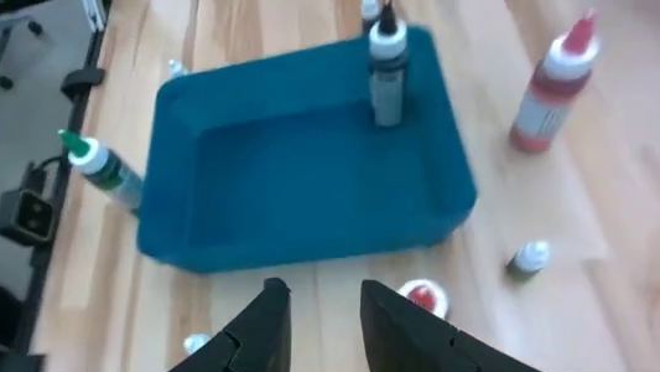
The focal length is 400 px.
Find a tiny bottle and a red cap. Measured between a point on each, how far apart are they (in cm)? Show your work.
Tiny bottle: at (562, 73), depth ≈ 26.6 cm
Red cap: at (581, 35), depth ≈ 25.1 cm
Gap across the image ≈ 1.8 cm
Depth gap = 26.6 - 25.1 = 1.5 cm
Distance = sqrt(gap across the image^2 + depth gap^2) = sqrt(1.8^2 + 1.5^2) = 2.3 cm
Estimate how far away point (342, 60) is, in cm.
36.6
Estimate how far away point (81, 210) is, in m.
0.431
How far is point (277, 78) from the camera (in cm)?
38.3
